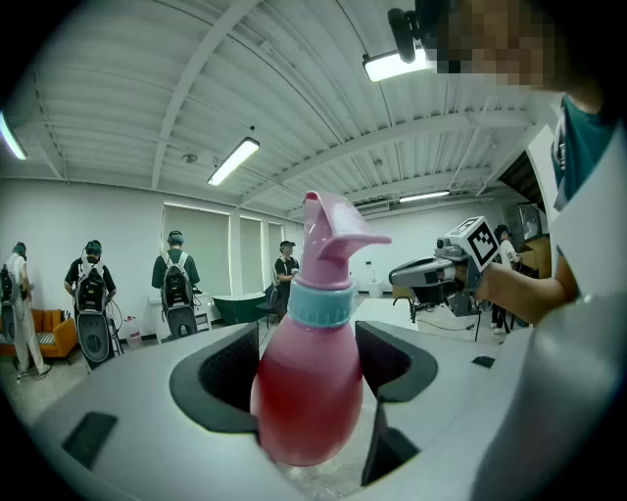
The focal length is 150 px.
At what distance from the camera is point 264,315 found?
3.015m

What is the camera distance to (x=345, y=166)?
2.340 m

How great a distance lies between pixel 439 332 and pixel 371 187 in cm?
315.6

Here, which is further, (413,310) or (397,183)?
(397,183)

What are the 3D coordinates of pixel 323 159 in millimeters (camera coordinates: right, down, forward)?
(175, -1320, 1937)

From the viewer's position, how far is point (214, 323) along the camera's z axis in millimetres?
2582

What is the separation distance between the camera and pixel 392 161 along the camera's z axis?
6.994 feet

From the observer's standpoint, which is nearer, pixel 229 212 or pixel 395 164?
pixel 395 164

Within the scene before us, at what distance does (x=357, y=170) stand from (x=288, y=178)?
4.118ft

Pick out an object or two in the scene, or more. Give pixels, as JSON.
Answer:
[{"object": "bottle", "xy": [312, 376]}]

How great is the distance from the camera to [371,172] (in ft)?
8.275

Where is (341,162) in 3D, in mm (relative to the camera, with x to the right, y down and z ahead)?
(494, -1468, 2220)

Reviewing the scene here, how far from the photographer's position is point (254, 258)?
12.371 ft

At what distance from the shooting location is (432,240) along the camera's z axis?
11.833 feet

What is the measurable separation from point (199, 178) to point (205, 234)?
3.930ft

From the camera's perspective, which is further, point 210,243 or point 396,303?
point 210,243

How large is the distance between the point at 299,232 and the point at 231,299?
3.358m

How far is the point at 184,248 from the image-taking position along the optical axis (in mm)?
2417
